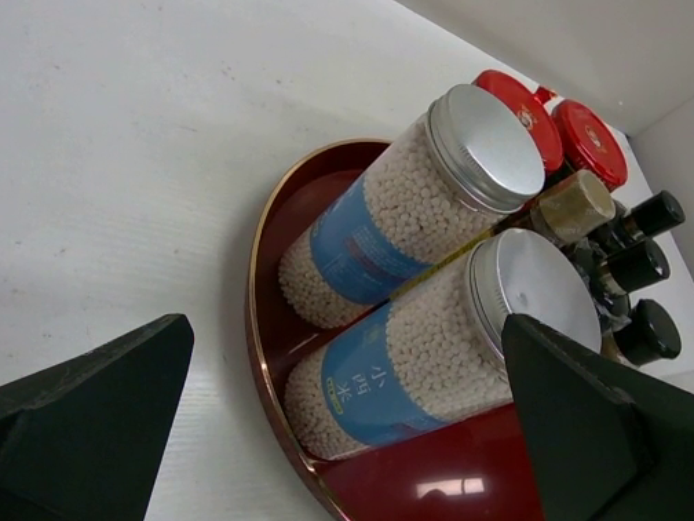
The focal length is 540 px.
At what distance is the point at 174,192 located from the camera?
30.6 cm

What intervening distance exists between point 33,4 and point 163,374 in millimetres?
282

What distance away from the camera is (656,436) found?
2.78 inches

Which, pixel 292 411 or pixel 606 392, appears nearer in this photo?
pixel 606 392

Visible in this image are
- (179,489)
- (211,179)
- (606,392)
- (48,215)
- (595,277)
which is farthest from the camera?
(211,179)

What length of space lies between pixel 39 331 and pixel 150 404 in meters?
0.138

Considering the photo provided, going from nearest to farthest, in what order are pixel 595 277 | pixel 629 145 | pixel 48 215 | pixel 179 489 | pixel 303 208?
1. pixel 179 489
2. pixel 48 215
3. pixel 595 277
4. pixel 303 208
5. pixel 629 145

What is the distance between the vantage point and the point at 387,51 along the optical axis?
0.518m

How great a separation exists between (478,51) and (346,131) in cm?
31.4

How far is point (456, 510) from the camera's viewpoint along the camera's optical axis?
31.0 centimetres

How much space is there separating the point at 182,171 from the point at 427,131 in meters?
0.162

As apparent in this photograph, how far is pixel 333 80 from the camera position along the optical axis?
44.4cm

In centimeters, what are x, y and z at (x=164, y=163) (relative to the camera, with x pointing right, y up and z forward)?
(-10.5, 5.6, 31.1)

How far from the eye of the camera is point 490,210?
0.217 m

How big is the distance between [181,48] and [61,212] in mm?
156

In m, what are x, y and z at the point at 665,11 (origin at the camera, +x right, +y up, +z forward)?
(0.408, 0.319, 0.673)

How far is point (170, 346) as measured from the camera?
0.138m

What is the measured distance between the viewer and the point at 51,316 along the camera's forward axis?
0.784 ft

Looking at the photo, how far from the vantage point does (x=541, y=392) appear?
0.117 meters

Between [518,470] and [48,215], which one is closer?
[48,215]

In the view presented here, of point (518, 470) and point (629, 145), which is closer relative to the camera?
point (518, 470)

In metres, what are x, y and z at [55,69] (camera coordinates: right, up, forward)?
(-0.160, 0.105, 0.298)

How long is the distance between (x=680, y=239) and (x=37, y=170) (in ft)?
2.805
